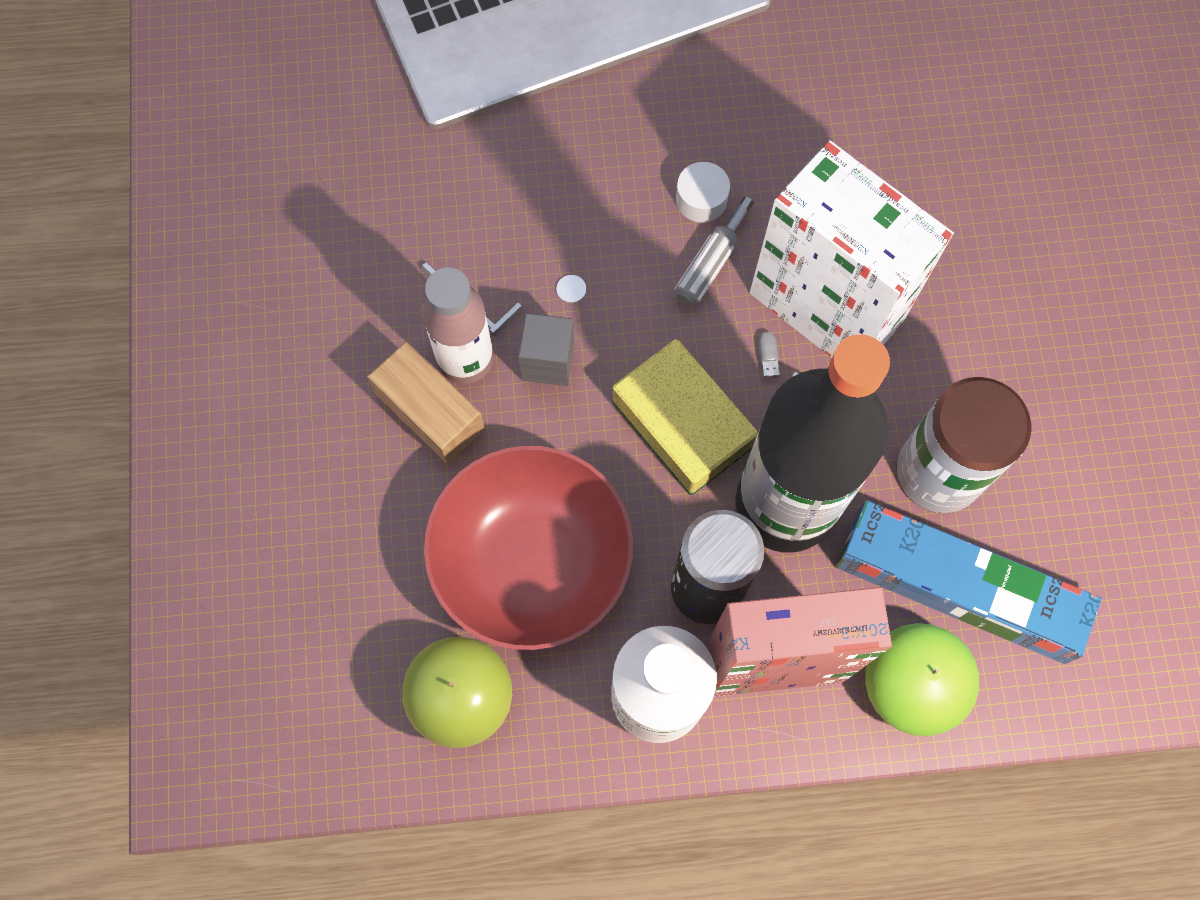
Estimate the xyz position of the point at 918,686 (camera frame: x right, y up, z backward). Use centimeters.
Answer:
(21.2, -15.8, -91.3)

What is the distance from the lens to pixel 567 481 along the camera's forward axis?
39.38 inches

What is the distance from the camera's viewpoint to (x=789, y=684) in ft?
3.13

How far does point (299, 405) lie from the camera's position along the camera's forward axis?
1041mm

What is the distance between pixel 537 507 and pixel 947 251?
1.257ft

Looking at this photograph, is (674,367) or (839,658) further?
(674,367)

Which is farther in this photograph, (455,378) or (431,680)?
(455,378)

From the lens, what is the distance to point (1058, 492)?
3.358 feet

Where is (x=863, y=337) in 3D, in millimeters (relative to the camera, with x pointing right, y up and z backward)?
(142, 60, -736)

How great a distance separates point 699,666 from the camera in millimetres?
872

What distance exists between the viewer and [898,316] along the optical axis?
997 millimetres

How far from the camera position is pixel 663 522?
1.02 metres

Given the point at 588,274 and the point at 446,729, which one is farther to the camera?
the point at 588,274

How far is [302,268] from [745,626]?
478 mm

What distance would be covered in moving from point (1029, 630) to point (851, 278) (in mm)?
275

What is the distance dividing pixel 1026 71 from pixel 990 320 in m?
0.23

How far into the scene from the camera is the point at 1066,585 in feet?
3.16
